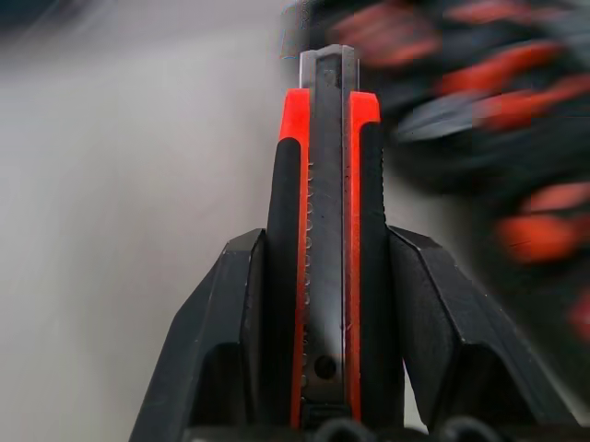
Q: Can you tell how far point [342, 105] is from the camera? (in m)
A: 0.109 metres.
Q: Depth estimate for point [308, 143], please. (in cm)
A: 10.2 centimetres.
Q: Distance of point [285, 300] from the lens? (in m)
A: 0.082 metres.
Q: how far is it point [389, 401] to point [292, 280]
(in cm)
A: 3.2 centimetres.
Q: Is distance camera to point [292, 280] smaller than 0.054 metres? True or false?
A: False.
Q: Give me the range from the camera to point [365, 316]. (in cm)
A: 8.0 centimetres.
